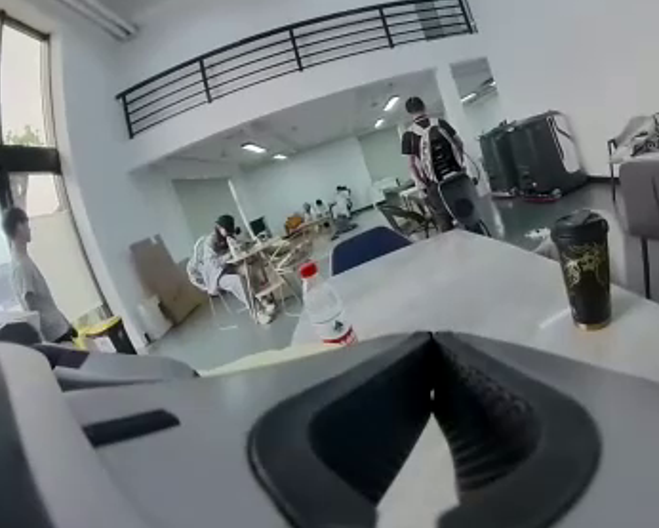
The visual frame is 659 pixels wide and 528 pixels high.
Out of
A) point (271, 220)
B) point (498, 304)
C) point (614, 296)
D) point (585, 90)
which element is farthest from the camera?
point (271, 220)

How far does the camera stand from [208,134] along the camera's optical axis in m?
3.941

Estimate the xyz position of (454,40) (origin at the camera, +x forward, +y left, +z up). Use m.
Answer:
(3.194, -1.674, 3.333)

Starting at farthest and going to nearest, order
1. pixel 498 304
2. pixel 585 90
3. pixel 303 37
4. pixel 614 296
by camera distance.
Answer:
pixel 303 37 → pixel 585 90 → pixel 498 304 → pixel 614 296

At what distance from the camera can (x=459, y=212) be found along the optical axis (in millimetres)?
2051

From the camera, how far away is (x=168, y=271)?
438.0cm

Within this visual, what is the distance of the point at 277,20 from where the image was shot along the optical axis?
133.14 inches

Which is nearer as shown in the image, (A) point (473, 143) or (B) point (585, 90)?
(B) point (585, 90)

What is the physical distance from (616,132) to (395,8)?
142.52 inches

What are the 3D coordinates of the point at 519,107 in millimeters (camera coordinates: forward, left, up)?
(2893, -2464, 2074)

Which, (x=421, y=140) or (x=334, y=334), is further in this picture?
(x=421, y=140)

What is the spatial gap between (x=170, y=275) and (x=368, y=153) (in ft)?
13.120

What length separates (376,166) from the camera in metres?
5.451

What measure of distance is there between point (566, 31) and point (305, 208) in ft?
16.990

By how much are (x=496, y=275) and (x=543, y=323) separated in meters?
0.228

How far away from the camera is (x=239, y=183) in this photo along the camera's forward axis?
5773 mm

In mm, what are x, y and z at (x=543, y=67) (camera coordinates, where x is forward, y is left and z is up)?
(2178, -2371, 2251)

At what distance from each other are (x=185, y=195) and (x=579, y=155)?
615.6cm

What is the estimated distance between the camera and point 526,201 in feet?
9.487

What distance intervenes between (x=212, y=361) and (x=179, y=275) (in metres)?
2.279

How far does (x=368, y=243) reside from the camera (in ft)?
3.987

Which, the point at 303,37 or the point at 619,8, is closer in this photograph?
the point at 619,8

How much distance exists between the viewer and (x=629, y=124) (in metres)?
1.483
